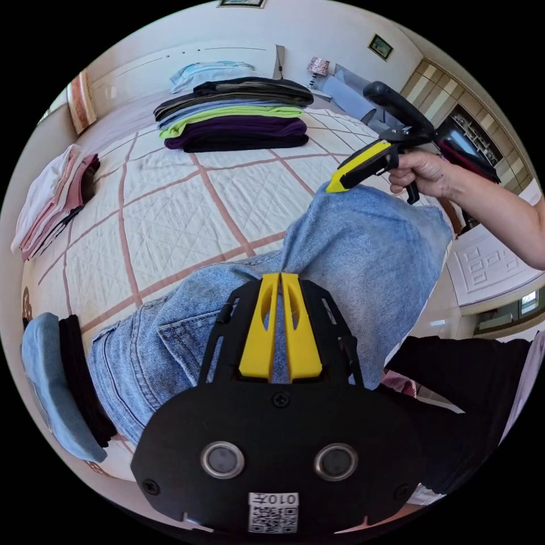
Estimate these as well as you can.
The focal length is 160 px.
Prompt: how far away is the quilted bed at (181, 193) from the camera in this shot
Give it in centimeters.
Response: about 24.4 cm

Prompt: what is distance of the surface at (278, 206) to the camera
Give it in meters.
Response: about 0.273 m

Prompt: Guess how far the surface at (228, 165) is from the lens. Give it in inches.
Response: about 11.2 in

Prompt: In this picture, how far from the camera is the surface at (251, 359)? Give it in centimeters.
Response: about 6.7 cm

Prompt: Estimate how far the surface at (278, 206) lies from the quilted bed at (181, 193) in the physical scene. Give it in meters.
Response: about 0.185 m

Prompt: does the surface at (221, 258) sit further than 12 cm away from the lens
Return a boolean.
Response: true

